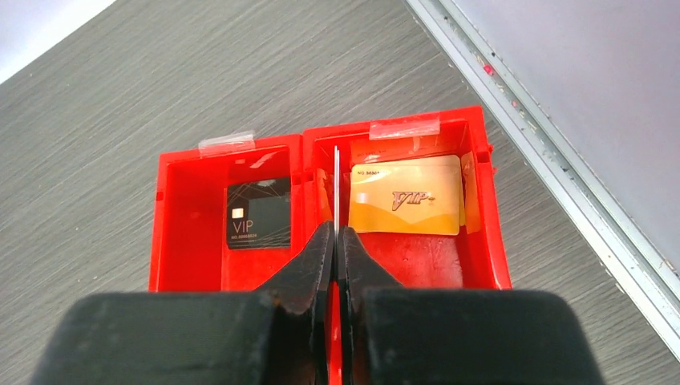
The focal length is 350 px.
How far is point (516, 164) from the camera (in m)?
0.279
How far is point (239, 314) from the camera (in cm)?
3.3
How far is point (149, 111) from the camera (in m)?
0.393
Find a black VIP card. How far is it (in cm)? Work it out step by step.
Location: (258, 200)
Endpoints: (259, 181), (259, 248)
Apparent size = 248 - 181 = 67 px
Actual size ~ 6.0 cm
Depth = focal length * actual size / apparent size = 350 * 6.0 / 67 = 31.3 cm
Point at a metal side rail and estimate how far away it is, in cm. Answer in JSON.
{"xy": [643, 273], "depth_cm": 25.1}
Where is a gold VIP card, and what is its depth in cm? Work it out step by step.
Location: (404, 200)
Endpoints: (405, 160), (405, 232)
Apparent size = 232 - 160 = 72 px
Actual size ~ 5.8 cm
Depth = focal length * actual size / apparent size = 350 * 5.8 / 72 = 28.2 cm
